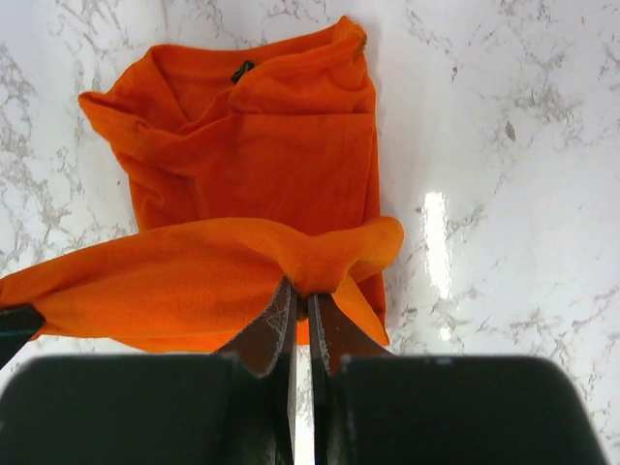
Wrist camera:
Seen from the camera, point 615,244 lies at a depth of 26 cm.
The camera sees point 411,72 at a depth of 26 cm.
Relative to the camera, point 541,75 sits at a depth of 25 cm.
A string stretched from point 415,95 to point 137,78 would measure 20 cm.
